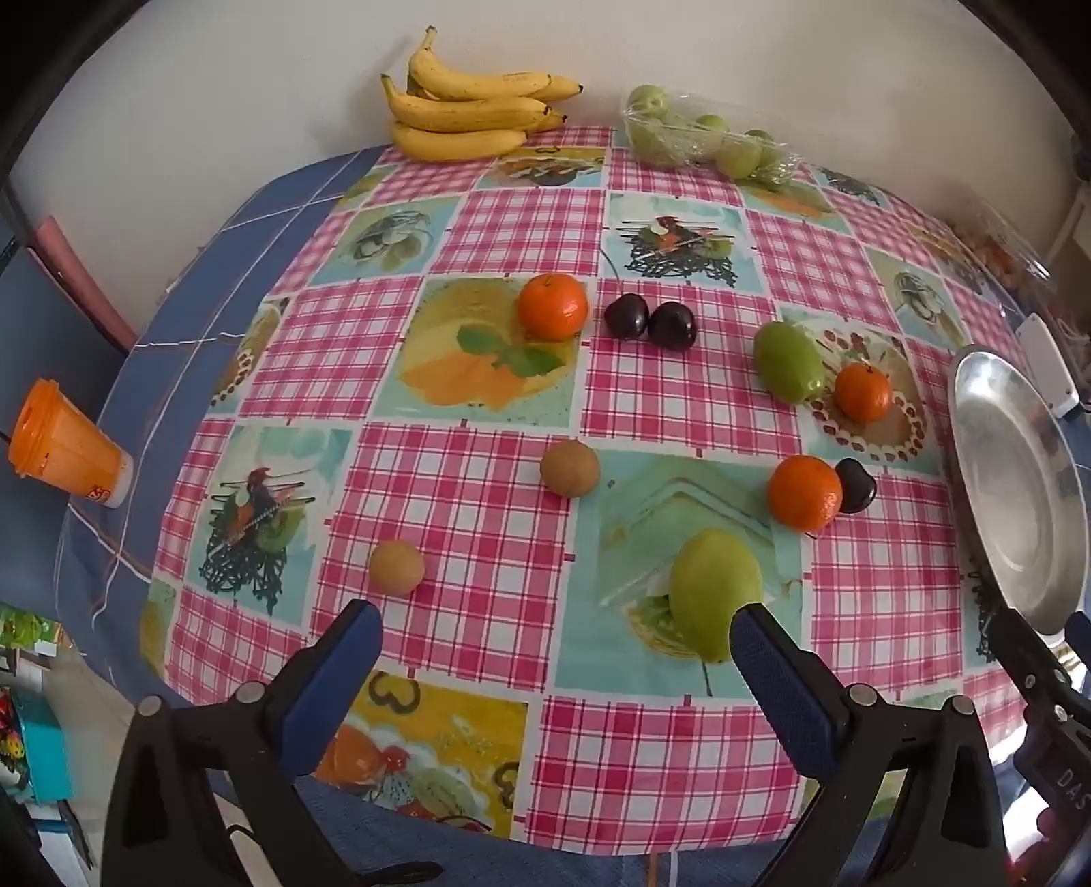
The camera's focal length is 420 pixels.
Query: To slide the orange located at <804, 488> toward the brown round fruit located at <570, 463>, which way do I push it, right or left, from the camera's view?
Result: Left.
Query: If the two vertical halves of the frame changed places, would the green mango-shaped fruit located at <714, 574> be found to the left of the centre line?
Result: Yes.
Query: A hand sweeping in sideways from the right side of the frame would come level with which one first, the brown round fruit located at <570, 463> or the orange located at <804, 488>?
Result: The orange.
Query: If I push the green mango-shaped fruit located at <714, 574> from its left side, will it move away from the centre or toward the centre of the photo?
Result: Away from the centre.
